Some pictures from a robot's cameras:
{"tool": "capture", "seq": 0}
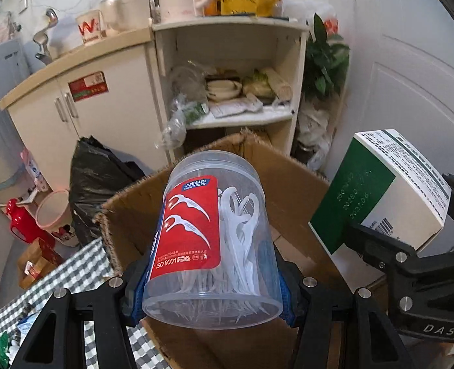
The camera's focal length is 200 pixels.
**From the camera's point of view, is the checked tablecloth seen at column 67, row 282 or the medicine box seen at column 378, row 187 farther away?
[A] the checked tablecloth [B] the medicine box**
[A]

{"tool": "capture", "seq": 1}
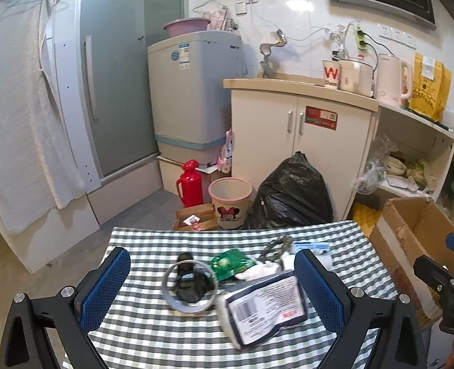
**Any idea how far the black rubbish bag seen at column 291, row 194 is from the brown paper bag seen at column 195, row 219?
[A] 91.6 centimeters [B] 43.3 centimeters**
[B]

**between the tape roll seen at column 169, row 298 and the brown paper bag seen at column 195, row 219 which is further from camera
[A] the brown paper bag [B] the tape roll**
[A]

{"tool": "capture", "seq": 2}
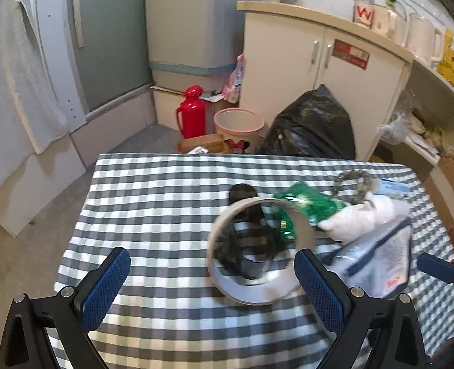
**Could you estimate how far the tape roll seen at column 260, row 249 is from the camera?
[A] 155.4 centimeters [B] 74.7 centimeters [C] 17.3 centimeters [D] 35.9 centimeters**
[C]

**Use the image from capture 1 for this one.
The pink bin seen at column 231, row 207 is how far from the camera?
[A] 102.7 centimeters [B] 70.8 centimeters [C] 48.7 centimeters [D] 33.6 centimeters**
[A]

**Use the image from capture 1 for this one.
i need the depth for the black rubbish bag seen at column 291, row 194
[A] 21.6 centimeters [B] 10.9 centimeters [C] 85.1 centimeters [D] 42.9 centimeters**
[C]

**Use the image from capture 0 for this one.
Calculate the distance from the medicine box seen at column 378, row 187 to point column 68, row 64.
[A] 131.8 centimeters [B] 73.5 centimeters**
[B]

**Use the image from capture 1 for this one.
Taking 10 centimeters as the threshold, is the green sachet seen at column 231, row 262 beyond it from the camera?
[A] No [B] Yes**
[B]

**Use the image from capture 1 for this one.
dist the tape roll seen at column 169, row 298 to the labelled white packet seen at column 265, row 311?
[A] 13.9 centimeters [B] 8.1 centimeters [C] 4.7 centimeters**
[A]

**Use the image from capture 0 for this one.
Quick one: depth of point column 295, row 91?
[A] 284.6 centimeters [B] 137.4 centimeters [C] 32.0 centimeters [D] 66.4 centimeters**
[D]

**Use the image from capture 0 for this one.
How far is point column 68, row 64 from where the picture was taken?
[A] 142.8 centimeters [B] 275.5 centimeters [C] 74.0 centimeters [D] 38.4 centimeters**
[D]

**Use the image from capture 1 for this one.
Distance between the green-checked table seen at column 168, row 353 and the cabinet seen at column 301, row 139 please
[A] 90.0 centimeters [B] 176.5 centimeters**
[A]

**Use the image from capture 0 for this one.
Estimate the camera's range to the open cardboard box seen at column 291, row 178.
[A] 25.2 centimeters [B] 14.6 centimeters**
[A]

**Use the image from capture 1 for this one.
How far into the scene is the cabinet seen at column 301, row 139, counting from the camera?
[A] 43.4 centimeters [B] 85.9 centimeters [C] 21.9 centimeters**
[B]

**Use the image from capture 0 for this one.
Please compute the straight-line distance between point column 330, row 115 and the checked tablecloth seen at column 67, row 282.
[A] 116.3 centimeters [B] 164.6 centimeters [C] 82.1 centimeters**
[A]

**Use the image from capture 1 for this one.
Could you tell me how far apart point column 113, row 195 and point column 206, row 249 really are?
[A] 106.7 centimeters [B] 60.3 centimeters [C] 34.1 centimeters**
[A]

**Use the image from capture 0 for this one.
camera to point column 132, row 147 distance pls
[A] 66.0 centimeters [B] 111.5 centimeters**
[A]

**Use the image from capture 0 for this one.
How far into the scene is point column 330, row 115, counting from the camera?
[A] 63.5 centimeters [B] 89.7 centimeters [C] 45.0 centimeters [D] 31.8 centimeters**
[B]

